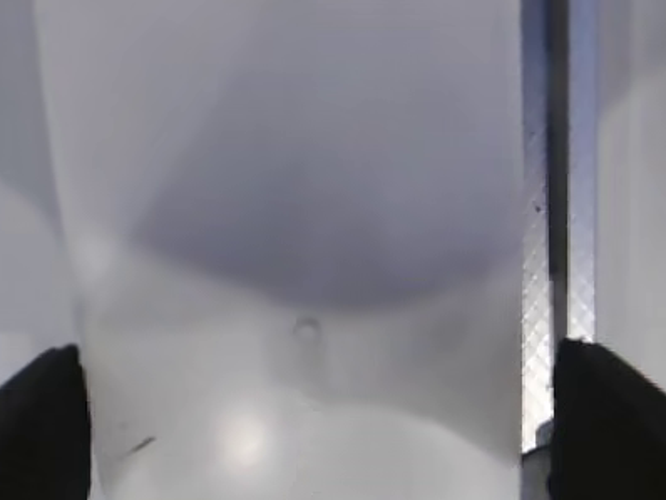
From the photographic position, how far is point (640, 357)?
0.168 metres

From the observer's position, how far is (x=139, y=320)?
110mm

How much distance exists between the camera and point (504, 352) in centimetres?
11.7

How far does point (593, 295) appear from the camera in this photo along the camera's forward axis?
152mm

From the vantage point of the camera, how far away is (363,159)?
0.107m

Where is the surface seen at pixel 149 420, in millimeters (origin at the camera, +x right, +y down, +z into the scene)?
(-25, 24, 115)

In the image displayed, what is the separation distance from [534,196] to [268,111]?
5.9 centimetres

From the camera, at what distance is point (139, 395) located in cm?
11.4

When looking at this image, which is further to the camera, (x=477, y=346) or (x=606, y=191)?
(x=606, y=191)

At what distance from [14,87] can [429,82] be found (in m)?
0.069

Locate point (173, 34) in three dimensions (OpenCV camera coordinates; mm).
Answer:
(-20, -27, 103)

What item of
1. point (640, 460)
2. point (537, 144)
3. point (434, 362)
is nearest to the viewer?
point (640, 460)

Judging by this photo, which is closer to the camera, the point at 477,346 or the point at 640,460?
the point at 640,460

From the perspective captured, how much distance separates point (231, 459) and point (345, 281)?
1.22 inches

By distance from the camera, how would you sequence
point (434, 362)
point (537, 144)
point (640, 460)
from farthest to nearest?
point (537, 144) > point (434, 362) > point (640, 460)

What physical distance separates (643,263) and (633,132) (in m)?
0.026

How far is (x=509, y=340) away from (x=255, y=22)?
0.056 meters

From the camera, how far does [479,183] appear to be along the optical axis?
0.358 ft

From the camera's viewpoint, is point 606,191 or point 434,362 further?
point 606,191

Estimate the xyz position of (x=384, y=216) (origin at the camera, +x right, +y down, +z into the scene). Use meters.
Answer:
(0.007, -0.004, 0.108)

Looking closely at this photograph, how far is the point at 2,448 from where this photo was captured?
3.54 inches

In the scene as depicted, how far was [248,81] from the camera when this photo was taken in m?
0.104
